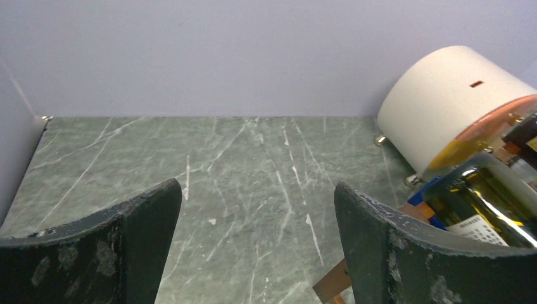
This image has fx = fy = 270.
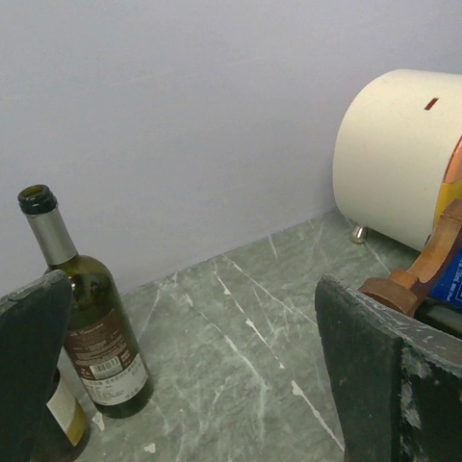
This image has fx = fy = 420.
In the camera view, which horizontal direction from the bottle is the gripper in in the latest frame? right
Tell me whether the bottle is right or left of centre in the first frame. right
